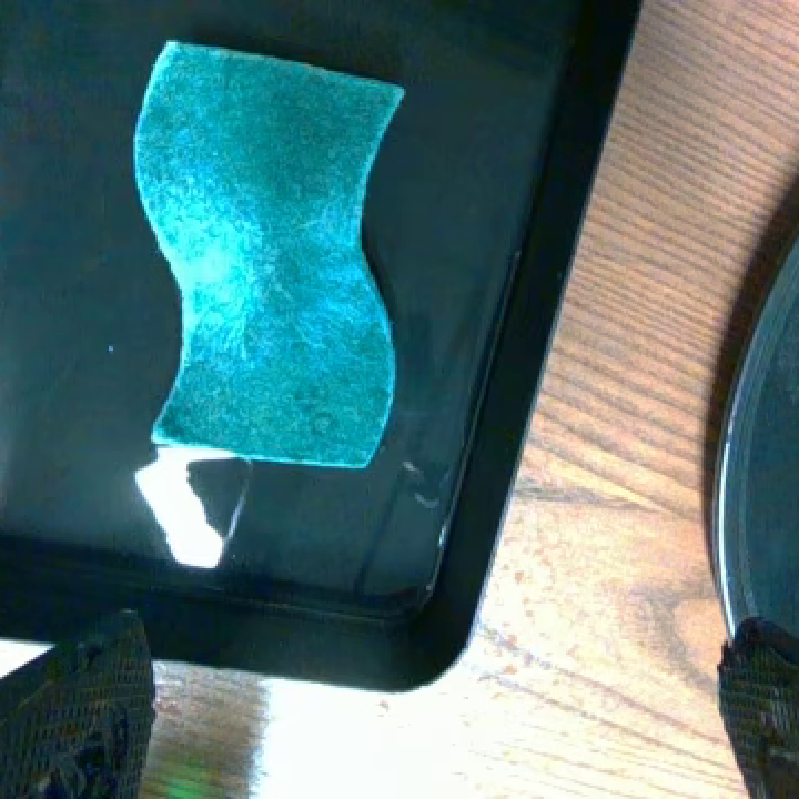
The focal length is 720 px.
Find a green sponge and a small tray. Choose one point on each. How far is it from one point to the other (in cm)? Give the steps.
Green sponge: pixel (263, 129), depth ≈ 19.9 cm
Small tray: pixel (5, 334), depth ≈ 22.2 cm
Gap across the image ≈ 10.1 cm
Depth gap = 22.2 − 19.9 = 2.3 cm
Straight-line distance = √(gap across the image² + depth gap²) = √(10.1² + 2.3²) = 10.4 cm
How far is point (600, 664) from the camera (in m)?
0.286
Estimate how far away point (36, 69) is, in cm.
20.8
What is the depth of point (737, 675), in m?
0.092
